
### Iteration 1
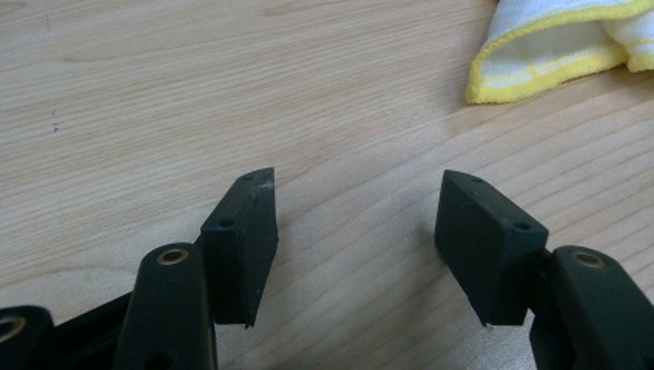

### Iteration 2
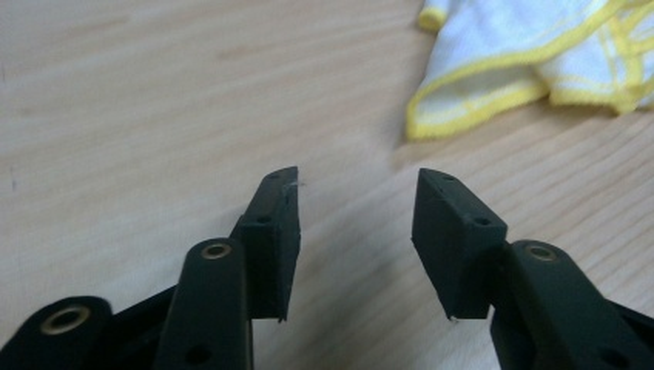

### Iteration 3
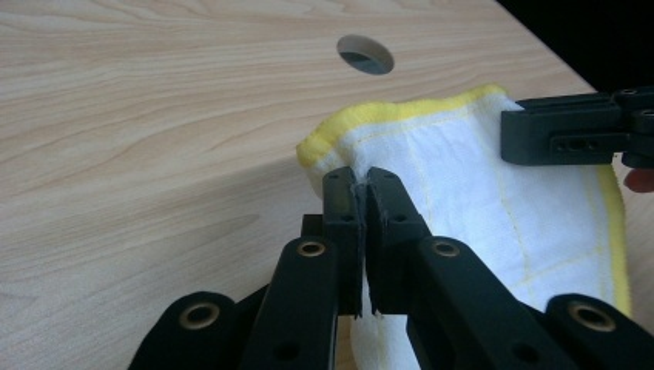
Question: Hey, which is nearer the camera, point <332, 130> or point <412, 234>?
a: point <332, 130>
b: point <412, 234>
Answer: b: point <412, 234>

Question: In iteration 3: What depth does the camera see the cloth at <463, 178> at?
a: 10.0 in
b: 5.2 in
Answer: b: 5.2 in

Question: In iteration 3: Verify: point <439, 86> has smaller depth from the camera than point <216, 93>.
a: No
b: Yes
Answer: a: No

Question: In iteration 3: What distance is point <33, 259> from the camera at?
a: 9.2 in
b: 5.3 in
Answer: b: 5.3 in

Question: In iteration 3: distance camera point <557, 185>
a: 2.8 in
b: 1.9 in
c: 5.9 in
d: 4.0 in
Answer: c: 5.9 in

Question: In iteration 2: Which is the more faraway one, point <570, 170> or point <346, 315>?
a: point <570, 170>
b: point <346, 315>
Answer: a: point <570, 170>

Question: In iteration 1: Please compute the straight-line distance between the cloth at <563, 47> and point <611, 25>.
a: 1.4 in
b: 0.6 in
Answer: b: 0.6 in

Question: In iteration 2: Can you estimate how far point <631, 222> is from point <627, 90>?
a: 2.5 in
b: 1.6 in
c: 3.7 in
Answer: a: 2.5 in

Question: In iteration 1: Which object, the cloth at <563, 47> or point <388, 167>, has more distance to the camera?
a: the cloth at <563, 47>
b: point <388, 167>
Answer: a: the cloth at <563, 47>

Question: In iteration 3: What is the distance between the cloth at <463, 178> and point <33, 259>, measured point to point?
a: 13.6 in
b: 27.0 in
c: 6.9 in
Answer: c: 6.9 in

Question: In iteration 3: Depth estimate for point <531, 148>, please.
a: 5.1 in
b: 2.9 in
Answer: a: 5.1 in

